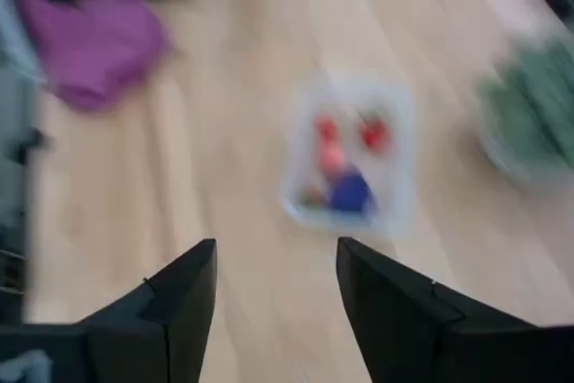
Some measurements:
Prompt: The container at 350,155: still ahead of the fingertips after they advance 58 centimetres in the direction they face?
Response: no

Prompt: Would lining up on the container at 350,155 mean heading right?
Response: yes

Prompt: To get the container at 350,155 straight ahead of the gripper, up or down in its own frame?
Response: down

